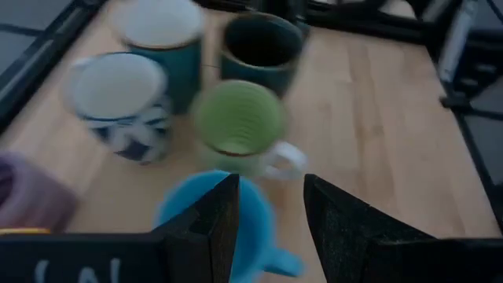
Which item is farther from the fingertips of the robot's gripper, the patterned white mug at [115, 98] or the blue mug at [259, 258]? Answer in JSON. Answer: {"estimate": "patterned white mug"}
In this shot, which object is farther from the gripper's fingertips, the green mug at [238, 111] or the handle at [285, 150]? Answer in JSON. Answer: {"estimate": "green mug"}
